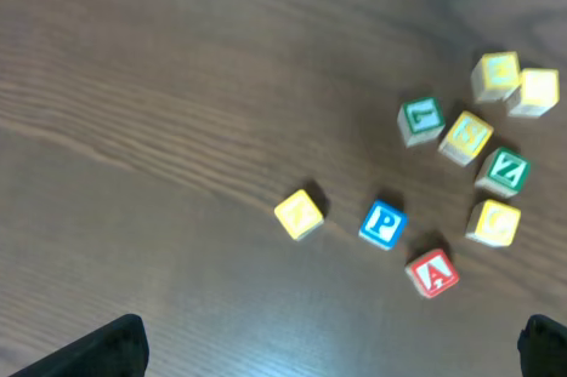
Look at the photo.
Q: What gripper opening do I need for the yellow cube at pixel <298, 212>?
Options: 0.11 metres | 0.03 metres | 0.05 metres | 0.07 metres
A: 0.03 metres
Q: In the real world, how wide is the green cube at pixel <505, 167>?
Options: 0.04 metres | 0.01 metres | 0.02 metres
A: 0.04 metres
